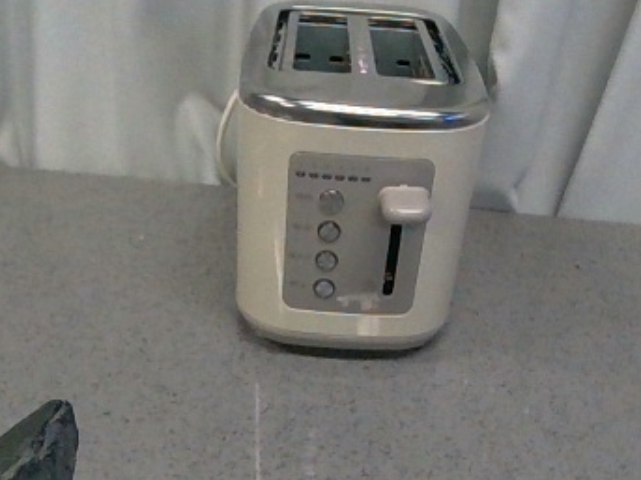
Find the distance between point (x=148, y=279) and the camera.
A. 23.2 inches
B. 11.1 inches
A
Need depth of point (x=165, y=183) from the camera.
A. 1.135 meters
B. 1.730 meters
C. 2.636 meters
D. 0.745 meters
D
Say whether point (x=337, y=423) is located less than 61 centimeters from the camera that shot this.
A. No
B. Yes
B
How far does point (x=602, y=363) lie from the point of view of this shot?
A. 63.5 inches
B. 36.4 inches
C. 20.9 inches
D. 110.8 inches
C
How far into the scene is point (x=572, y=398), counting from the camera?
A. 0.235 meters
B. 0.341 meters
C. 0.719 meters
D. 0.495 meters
D
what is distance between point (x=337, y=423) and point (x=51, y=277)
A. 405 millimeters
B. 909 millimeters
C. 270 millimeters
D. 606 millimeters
C
